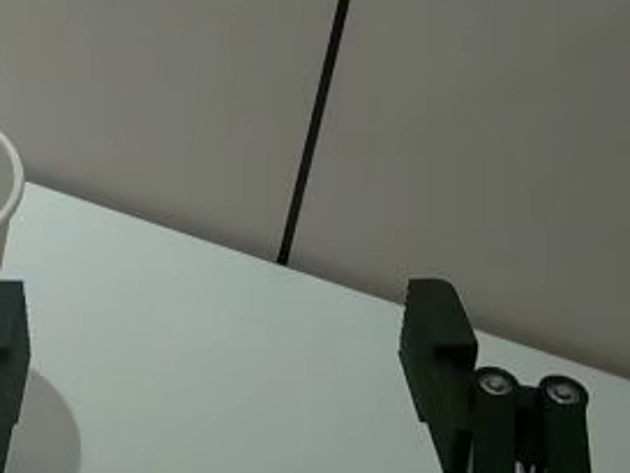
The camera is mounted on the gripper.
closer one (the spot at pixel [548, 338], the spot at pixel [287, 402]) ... spot at pixel [287, 402]
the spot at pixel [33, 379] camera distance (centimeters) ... 32.5
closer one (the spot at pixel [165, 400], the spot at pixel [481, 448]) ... spot at pixel [481, 448]
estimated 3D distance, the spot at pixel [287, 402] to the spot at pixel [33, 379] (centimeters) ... 9.4
